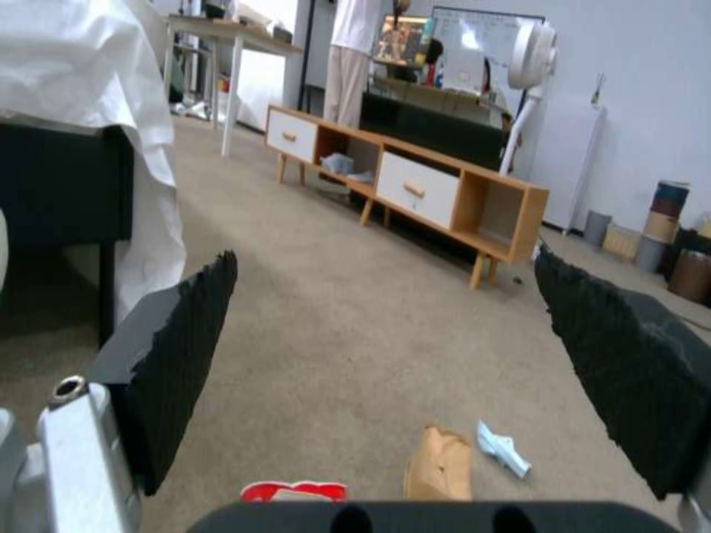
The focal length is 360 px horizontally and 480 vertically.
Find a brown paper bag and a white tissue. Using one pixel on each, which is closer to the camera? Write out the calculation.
Brown paper bag: pixel (438, 472), depth ≈ 58.7 cm
White tissue: pixel (495, 445), depth ≈ 75.5 cm
Depths: 58.7 < 75.5
Answer: brown paper bag
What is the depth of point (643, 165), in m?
3.656
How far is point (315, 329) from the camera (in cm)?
102.5
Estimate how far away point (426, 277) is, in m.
1.625
